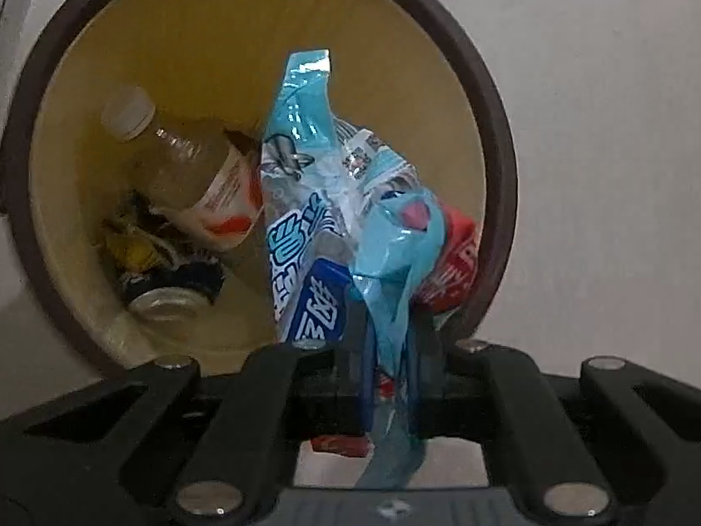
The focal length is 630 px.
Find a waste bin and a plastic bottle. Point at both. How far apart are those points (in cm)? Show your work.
Waste bin: pixel (201, 14), depth ≈ 31.0 cm
Plastic bottle: pixel (187, 168), depth ≈ 36.7 cm
Offset in the image plane ≈ 8.4 cm
Depth offset = 36.7 - 31.0 = 5.7 cm
Distance = √(offset in the image plane² + depth offset²) = √(8.4² + 5.7²) = 10.2 cm
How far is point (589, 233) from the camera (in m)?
0.651
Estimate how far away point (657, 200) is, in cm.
70.2
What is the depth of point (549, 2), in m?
0.700
